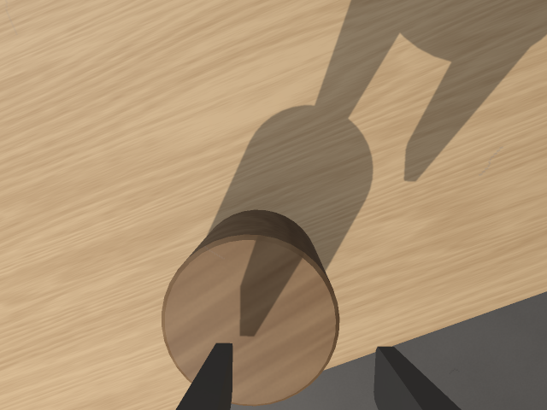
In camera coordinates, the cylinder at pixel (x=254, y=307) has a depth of 4.5 inches.
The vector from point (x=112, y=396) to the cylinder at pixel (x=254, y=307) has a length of 4.2 inches.
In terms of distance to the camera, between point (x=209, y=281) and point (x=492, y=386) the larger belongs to point (x=492, y=386).
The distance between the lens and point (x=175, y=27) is 6.3 inches.
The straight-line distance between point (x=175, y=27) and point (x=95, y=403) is 6.4 inches.
